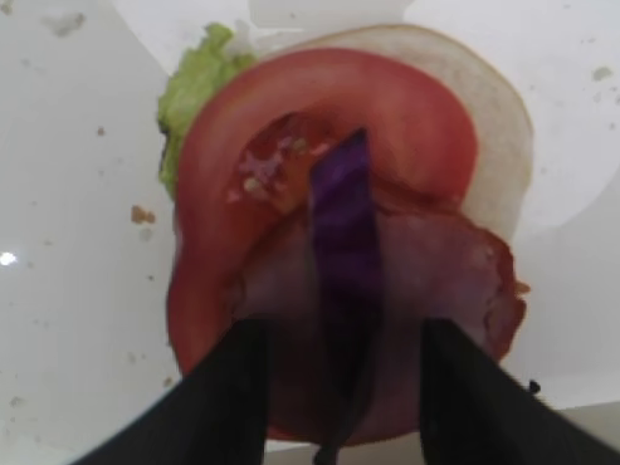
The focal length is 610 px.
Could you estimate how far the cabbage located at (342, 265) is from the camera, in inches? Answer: About 4.7 in.
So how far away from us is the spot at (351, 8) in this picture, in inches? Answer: Somewhere near 5.6 in.
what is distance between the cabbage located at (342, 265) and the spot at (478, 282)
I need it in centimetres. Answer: It's about 3.1 cm.
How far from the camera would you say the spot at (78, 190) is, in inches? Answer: Looks like 6.4 in.
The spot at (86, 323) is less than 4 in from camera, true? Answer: No.
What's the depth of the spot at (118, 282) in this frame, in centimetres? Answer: It's 17.2 cm away.
